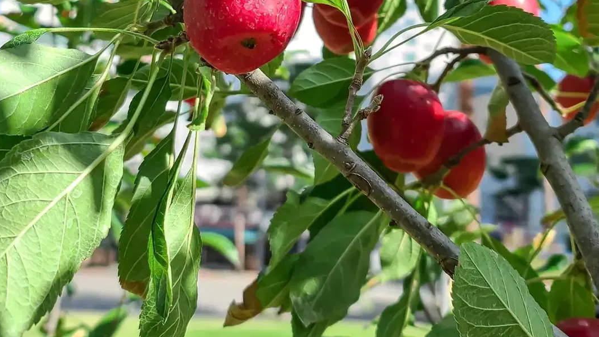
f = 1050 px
Of the cluster of apples located at <424, 137> and the ripe red apple located at <242, 7>, the one in front from the camera's view is the ripe red apple.
The image puts the green leaf located at <142, 217> at a depth of 52.0 cm.
The camera is separated from the spot at pixel <3, 228> by 44.8 cm.
The camera sees the spot at pixel <246, 57> at a depth of 45.8 cm.
